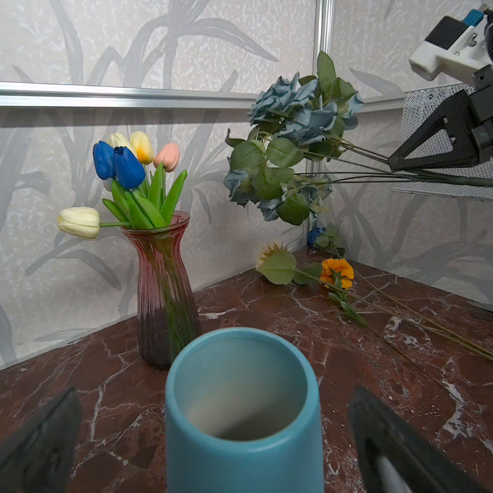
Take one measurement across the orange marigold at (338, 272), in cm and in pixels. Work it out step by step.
Actual size: about 6.7 cm
Opposite edges: (322, 270), (353, 275)
Apparent size = sqrt((353 - 322)^2 + (275 - 270)^2) = 31 px
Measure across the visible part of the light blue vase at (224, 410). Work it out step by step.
Actual size: about 6.3 cm
Opposite edges: (166, 410), (319, 410)
Apparent size = 319 - 166 = 153 px
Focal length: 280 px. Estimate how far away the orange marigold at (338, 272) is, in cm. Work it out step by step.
Depth = focal length * actual size / apparent size = 280 * 6.7 / 31 = 60.5 cm
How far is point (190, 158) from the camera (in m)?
0.616
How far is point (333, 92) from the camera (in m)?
0.390
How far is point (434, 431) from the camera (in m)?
0.323
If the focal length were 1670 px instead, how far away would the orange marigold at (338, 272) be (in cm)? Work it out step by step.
Depth = focal length * actual size / apparent size = 1670 * 6.7 / 31 = 360.9 cm
